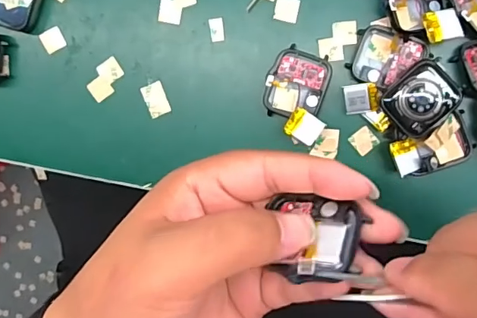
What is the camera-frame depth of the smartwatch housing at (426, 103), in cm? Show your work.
Edges: (393, 124), (448, 74)
Real size parallel to the image plane: about 4.5 cm
Apparent size = sqrt((448 - 393)^2 + (124 - 74)^2) = 74 px
Focal length: about 460 px
Distance from the camera = focal length * real size / apparent size = 460 * 4.5 / 74 = 28.0 cm
